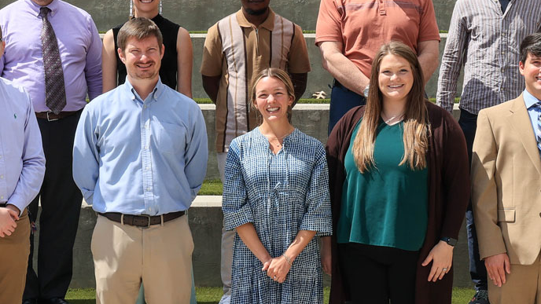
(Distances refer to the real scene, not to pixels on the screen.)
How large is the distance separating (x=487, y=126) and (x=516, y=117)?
0.49ft

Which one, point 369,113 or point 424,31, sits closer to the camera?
point 369,113

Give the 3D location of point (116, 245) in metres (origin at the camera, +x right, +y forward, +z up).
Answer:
(-0.75, 4.52, -0.46)

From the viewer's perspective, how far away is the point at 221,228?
616 cm

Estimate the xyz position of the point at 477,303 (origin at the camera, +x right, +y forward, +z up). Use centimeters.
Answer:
(120, 536, -88)

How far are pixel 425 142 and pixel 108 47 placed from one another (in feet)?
6.60

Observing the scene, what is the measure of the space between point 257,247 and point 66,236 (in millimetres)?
1471

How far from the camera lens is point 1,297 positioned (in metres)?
4.53

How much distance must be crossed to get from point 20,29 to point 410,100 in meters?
2.32

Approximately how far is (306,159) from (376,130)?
1.22 feet

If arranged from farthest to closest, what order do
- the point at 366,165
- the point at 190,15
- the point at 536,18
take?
the point at 190,15, the point at 536,18, the point at 366,165

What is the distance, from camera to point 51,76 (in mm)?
5315

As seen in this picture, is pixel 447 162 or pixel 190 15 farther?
pixel 190 15

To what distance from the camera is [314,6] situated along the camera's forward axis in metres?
10.1

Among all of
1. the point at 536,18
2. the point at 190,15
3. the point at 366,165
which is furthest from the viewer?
the point at 190,15

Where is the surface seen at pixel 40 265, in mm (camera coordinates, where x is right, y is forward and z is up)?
(-1361, 5458, -670)

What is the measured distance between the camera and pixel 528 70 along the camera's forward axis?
4.63 meters

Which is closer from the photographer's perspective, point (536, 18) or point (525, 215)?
point (525, 215)

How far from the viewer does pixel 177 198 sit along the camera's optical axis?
4600 millimetres

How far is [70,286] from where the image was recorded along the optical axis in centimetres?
624

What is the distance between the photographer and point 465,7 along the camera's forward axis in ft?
18.1

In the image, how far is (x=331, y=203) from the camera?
15.2 ft

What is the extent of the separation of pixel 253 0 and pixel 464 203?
1720 mm
